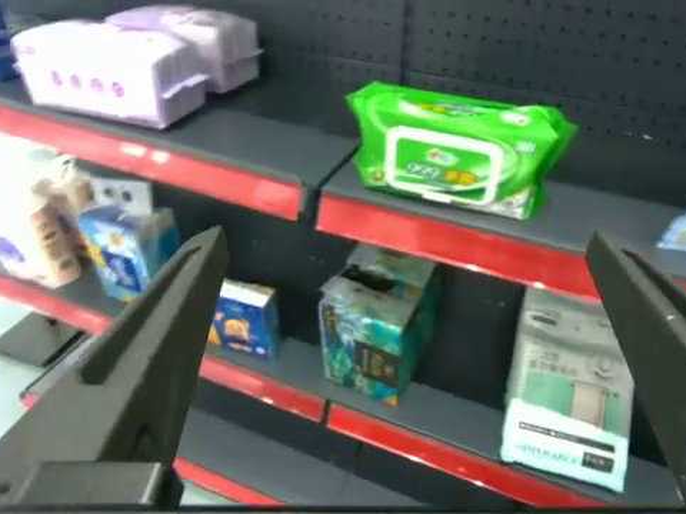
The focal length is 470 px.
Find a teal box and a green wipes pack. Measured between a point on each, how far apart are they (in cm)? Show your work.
Teal box: pixel (133, 242), depth ≈ 75.2 cm
Green wipes pack: pixel (456, 150), depth ≈ 44.8 cm
Gap across the image ≈ 47.2 cm
Depth gap = 75.2 − 44.8 = 30.4 cm
Total distance = √(gap across the image² + depth gap²) = √(47.2² + 30.4²) = 56.1 cm
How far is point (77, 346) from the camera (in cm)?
130.5
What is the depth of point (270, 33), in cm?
72.8
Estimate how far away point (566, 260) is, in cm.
45.1
